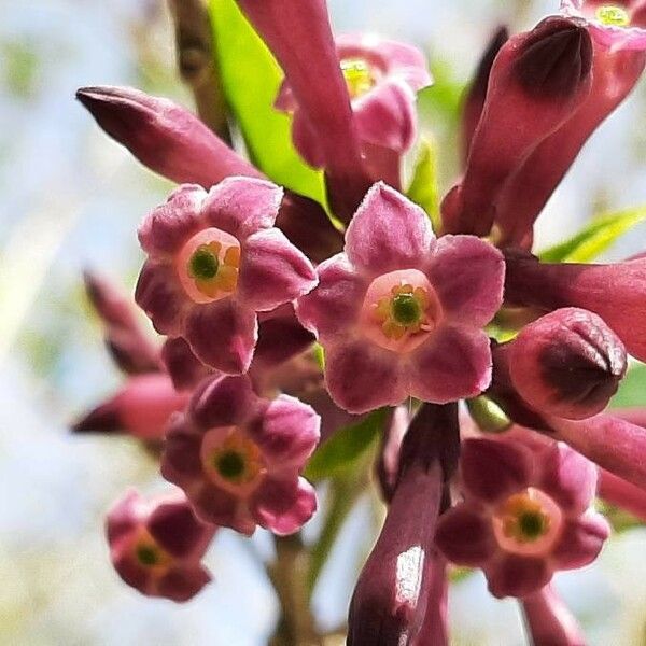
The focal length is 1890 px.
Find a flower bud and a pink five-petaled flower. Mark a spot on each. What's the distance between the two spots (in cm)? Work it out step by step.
Flower bud: pixel (565, 363), depth ≈ 10.5 cm
Pink five-petaled flower: pixel (404, 308), depth ≈ 10.8 cm
Difference across the image ≈ 0.9 cm
Depth difference = 10.8 - 10.5 = 0.3 cm
Straight-line distance = √(difference across the image² + depth difference²) = √(0.9² + 0.3²) = 0.9 cm
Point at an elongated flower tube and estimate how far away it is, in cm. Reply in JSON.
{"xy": [197, 157], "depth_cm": 11.9}
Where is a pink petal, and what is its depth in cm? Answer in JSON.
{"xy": [388, 233], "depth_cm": 10.5}
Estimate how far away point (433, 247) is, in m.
0.107
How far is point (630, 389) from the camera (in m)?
0.141
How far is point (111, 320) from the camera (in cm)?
16.1
